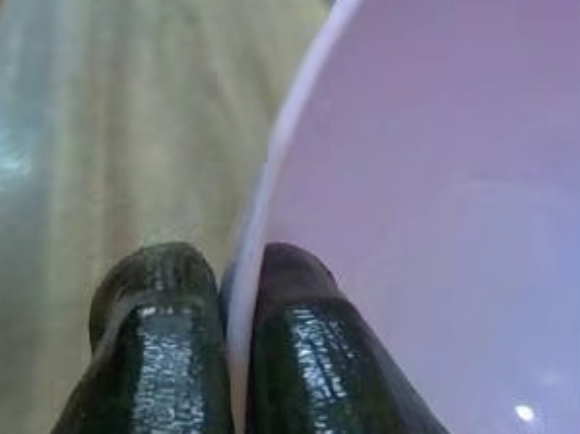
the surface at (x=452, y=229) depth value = 12.3 cm
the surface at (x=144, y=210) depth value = 26.4 cm
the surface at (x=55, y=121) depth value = 28.5 cm
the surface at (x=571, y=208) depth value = 13.3 cm
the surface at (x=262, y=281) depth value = 8.0 cm
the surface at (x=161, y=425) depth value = 6.1 cm
